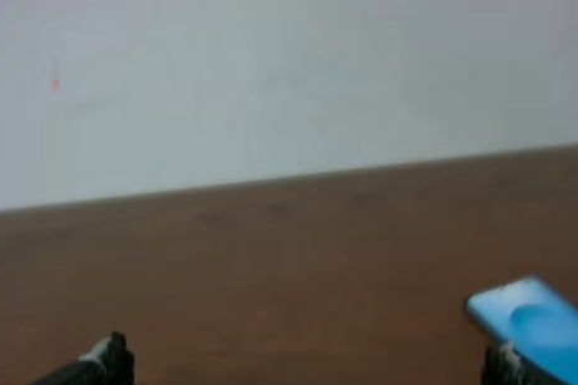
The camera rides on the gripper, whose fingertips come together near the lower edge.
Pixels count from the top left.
Operator: Does the phone lie on the left-hand or right-hand side of the gripper?
Robot: right
Operator: Please report the distance between the lens and the phone. I need it in cm. Digits only.
Robot: 33.2
